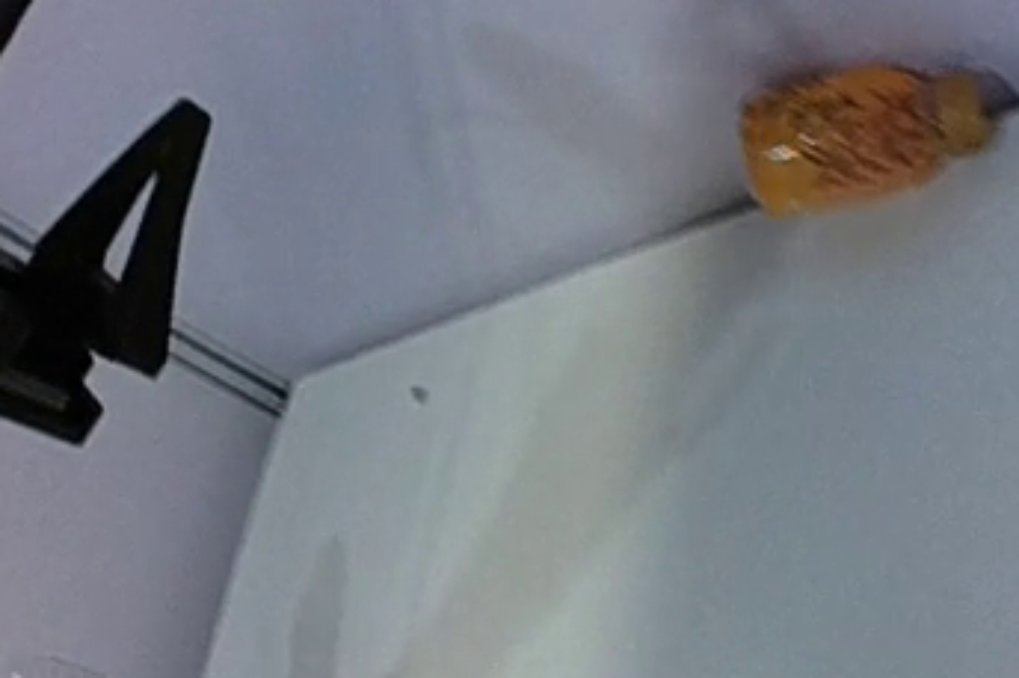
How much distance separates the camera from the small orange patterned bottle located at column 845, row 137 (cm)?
45.6cm
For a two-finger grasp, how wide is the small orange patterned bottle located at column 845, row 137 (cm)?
6.2cm
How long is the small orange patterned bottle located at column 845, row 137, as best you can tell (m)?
0.117m
